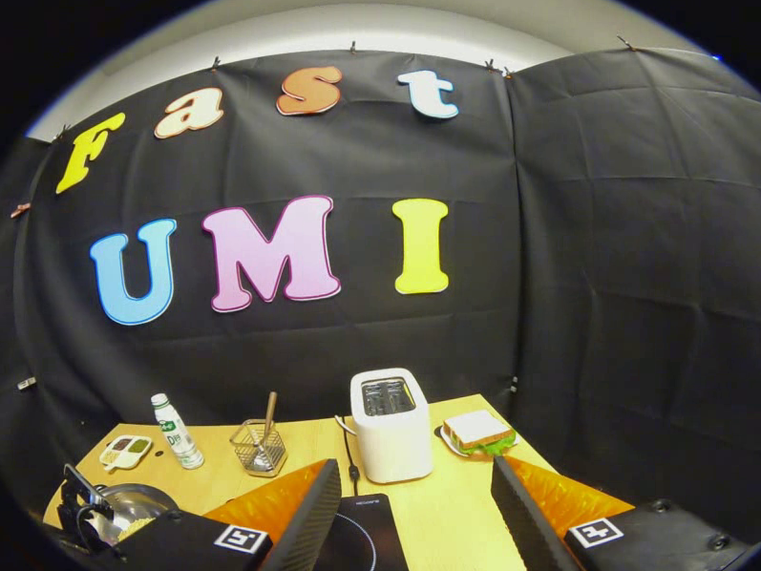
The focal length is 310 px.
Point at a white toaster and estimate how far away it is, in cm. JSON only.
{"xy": [391, 416], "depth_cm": 46.3}
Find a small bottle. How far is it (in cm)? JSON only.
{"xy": [175, 431], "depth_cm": 46.3}
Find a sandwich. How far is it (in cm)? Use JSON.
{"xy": [475, 431], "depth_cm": 56.2}
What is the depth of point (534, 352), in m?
1.03
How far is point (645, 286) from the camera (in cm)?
65.2
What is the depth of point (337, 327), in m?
0.85
